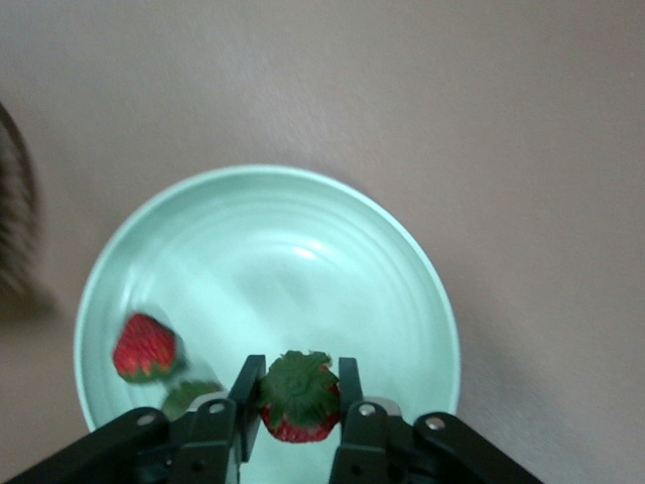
- Straight-line distance, the point at 597,387 to the pale mint-green plate at 292,242? A rough figure will do.
- 18 centimeters
- Depth of the pale mint-green plate at 292,242 from the viewer? A rough figure will do.
- 22 centimeters
- Is the point at 267,384 farther from the camera than the point at 375,293, or is it the other way around?
- the point at 375,293
- Between the point at 578,251 and the strawberry at 299,401, what's closest to the camera?
- the strawberry at 299,401
- Compute the depth of the point at 630,408 in camera coordinates. A rough figure will do.
- 21 centimeters
- What is the direct line distance between the point at 630,408 and the strawberry at 299,401? A rough figure will do.
- 19 centimeters
- I'd like the distance from the camera to the point at 597,387. A rough figure will do.
- 21 centimeters
